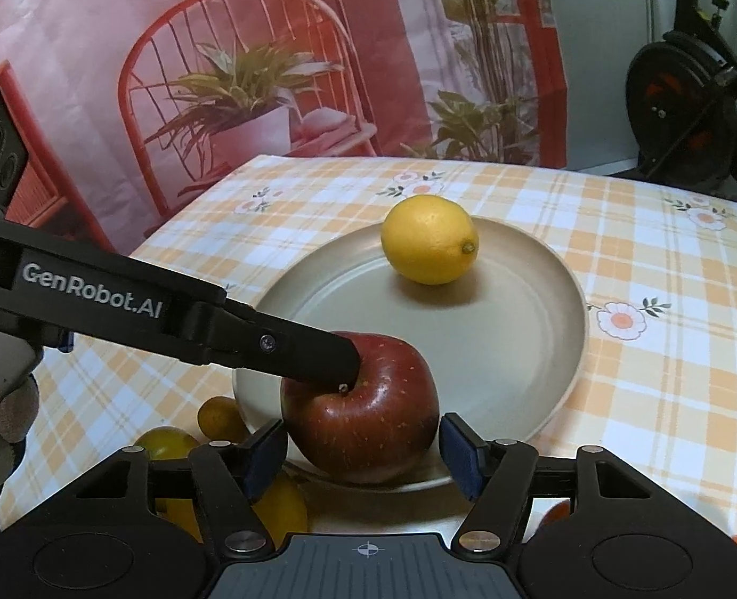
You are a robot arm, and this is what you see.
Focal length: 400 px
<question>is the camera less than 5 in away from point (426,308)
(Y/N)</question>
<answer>N</answer>
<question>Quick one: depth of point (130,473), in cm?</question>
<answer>6.8 cm, roughly.</answer>
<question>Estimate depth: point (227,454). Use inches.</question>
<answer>About 3.5 in from the camera.</answer>
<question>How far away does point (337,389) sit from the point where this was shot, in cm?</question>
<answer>It's 12.4 cm away.</answer>
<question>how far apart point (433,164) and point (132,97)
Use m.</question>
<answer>0.493 m</answer>
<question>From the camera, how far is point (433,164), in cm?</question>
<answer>About 41.7 cm from the camera.</answer>
